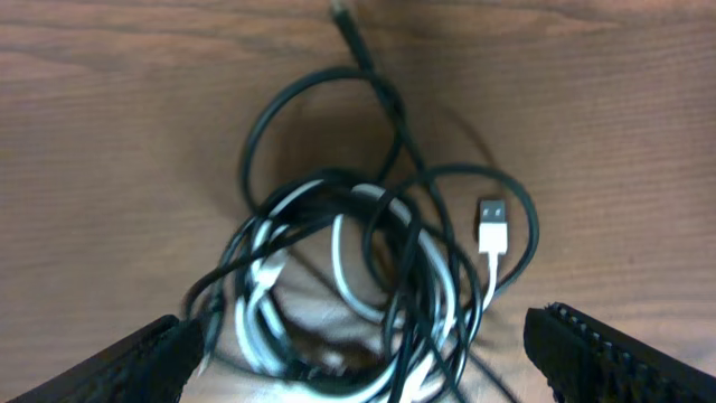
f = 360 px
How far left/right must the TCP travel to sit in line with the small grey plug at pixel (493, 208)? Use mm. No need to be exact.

70 mm to the right

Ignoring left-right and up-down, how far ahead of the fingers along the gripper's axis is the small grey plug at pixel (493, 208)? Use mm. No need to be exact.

about 99 mm

